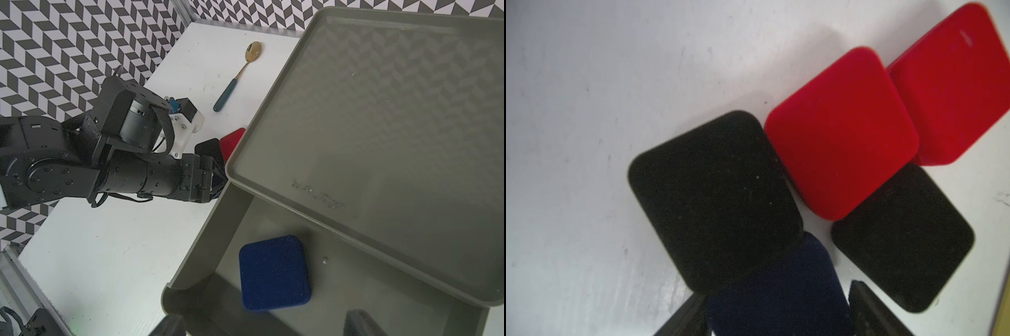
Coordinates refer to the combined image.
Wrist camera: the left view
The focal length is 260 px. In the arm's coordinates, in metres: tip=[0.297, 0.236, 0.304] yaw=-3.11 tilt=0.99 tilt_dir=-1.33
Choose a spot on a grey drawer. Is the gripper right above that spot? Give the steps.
Grey drawer: pixel (358, 277)
Where the gripper would land: (305, 323)
Error right in the image ≈ 0.047 m
Error up in the image ≈ 0.033 m
Image right, in the arm's axes = (cos(yaw), sin(yaw)) = (cos(-3.11), sin(-3.11)) = (-1.000, -0.032)
Image up, in the arm's axes = (-sin(yaw), cos(yaw)) = (0.032, -1.000)
Move = error right × image right + error up × image up = 0.047 × (-1.000, -0.032) + 0.033 × (0.032, -1.000) = (-0.046, -0.035) m
New position = tip + move = (0.297, 0.236) + (-0.046, -0.035) = (0.251, 0.201) m
Distance to move = √((-0.046)² + (-0.035)²) = 0.058 m
Lined up (within 0.02 m)? 0.058 ≥ 0.02, so no
